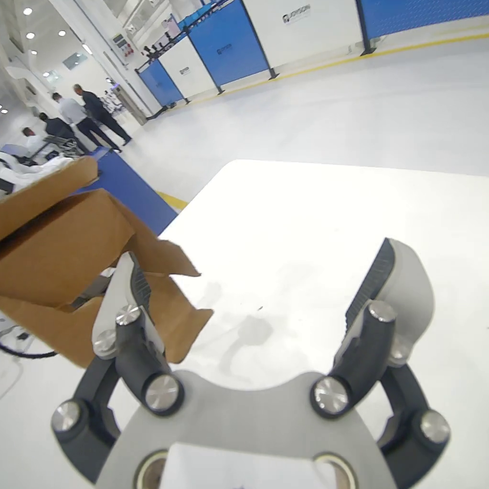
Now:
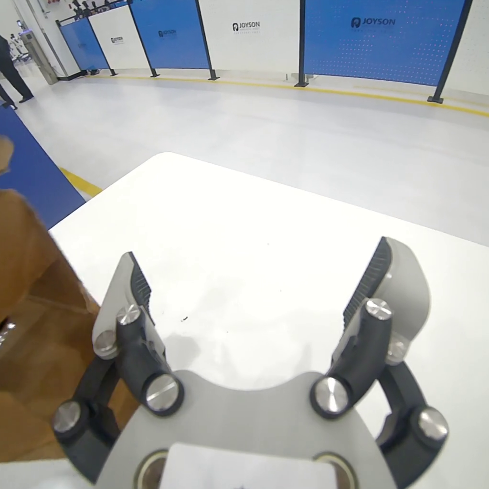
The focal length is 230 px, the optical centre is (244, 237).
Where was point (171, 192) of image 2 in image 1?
[241, 196]
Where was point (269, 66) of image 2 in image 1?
[330, 43]
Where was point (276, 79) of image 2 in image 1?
[338, 55]
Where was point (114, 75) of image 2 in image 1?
[188, 102]
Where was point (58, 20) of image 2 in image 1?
[136, 69]
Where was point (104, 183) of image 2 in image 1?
[190, 198]
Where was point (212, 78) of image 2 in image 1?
[273, 76]
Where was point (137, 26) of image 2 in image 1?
[199, 52]
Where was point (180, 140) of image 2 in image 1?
[250, 145]
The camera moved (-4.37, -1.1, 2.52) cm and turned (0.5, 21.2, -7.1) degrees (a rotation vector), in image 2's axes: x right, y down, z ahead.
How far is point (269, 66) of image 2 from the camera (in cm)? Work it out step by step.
Same point in image 1: (330, 43)
Lens distortion: too large to triangulate
Depth by eye ≈ 297.8 cm
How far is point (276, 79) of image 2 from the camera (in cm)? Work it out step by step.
Same point in image 1: (338, 55)
Lens distortion: too large to triangulate
Depth by eye ≈ 309.4 cm
